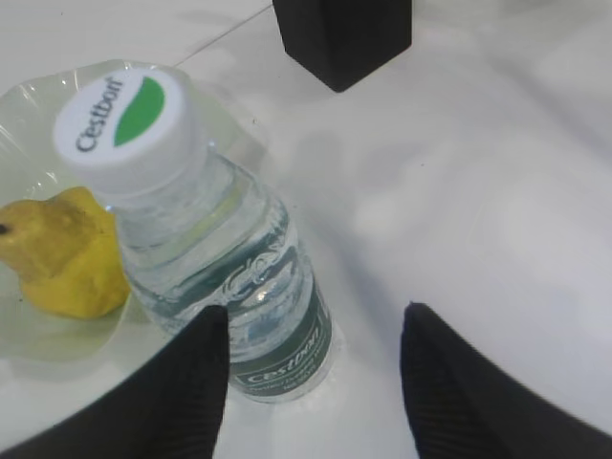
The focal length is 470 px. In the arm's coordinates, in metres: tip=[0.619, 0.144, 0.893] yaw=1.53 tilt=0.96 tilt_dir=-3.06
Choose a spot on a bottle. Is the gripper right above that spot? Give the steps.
Bottle: at (208, 238)
Where the gripper would land: (356, 425)
Error right in the picture ~ -0.028 m
Error up in the picture ~ 0.026 m
Picture right, in the arm's axes = (cos(yaw), sin(yaw)) = (cos(1.53), sin(1.53)) = (0.041, 0.999)
Picture up, in the arm's axes = (-sin(yaw), cos(yaw)) = (-0.999, 0.041)
Move = error right * picture right + error up * picture up = -0.028 * (0.041, 0.999) + 0.026 * (-0.999, 0.041) = (-0.027, -0.027) m
Goal = tip + move = (0.619, 0.144) + (-0.027, -0.027) = (0.592, 0.117) m
Distance to move = sqrt((-0.027)**2 + (-0.027)**2) = 0.038 m
Lined up (within 0.02 m)? 0.038 >= 0.02, so no
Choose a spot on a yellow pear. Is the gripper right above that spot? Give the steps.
Yellow pear: at (58, 241)
Where the gripper would land: (356, 425)
Error right in the picture ~ -0.137 m
Error up in the picture ~ 0.075 m
Picture right, in the arm's axes = (cos(yaw), sin(yaw)) = (cos(1.53), sin(1.53)) = (0.041, 0.999)
Picture up, in the arm's axes = (-sin(yaw), cos(yaw)) = (-0.999, 0.041)
Move = error right * picture right + error up * picture up = -0.137 * (0.041, 0.999) + 0.075 * (-0.999, 0.041) = (-0.081, -0.134) m
Goal = tip + move = (0.619, 0.144) + (-0.081, -0.134) = (0.538, 0.010) m
Distance to move = sqrt((-0.081)**2 + (-0.134)**2) = 0.157 m
Lined up (within 0.02 m)? 0.157 >= 0.02, so no
